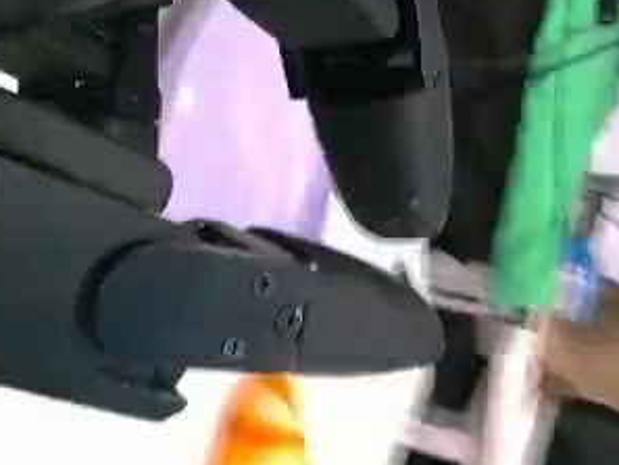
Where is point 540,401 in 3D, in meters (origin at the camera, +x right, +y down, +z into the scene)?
(0.381, 0.277, 1.378)

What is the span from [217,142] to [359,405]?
1.289 feet

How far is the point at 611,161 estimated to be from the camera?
202.4 centimetres

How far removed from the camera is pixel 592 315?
130.6 centimetres

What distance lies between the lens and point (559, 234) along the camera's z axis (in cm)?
101.6

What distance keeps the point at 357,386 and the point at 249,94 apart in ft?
1.20

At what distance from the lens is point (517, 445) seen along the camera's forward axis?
1.25 meters

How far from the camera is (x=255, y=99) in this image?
0.44 metres

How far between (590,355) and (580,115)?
1.301 ft

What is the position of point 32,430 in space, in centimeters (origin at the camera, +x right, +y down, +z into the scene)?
(-10.8, 7.7, 32.8)

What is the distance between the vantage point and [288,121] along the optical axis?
1.566 ft

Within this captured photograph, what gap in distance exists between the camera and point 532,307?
1031mm

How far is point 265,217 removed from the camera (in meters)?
0.48

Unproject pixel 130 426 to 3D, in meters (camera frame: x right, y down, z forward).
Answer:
(-0.084, 0.090, 0.393)

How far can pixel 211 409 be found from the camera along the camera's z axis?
1.533 feet

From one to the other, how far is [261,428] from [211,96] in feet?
0.62
